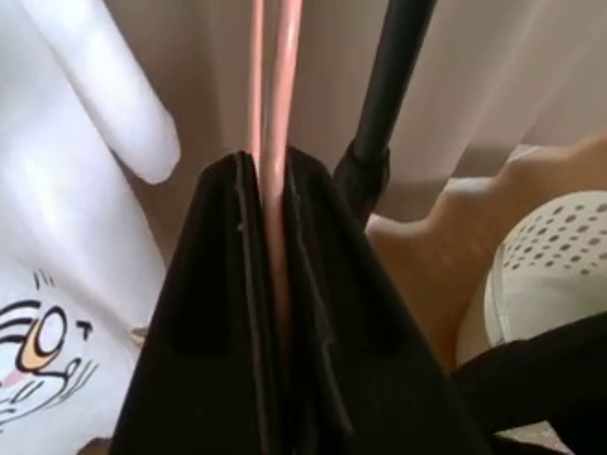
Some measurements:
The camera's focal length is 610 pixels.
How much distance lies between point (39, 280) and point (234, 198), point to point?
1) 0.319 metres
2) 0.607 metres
1) 0.319 metres
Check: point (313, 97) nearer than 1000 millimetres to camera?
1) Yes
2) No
1) Yes
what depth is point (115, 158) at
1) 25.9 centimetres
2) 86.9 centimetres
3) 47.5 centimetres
3) 47.5 centimetres
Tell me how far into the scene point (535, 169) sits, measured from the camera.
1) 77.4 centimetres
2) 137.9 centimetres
2) 137.9 centimetres
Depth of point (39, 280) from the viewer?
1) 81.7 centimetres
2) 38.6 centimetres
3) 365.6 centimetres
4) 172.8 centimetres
2) 38.6 centimetres
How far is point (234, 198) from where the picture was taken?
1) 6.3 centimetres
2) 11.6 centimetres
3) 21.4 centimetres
2) 11.6 centimetres
